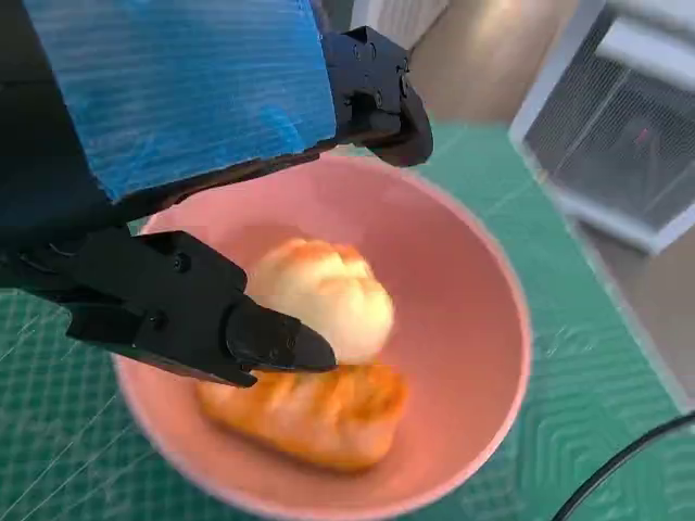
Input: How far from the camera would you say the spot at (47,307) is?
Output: 27.4 centimeters
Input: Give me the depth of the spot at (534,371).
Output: 31.0 centimeters
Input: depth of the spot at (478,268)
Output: 25.5 centimeters
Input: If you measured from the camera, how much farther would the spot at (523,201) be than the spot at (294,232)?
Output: 13.2 centimeters
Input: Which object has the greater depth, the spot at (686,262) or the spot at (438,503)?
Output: the spot at (686,262)
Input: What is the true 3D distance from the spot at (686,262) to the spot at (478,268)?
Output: 138.4 centimeters
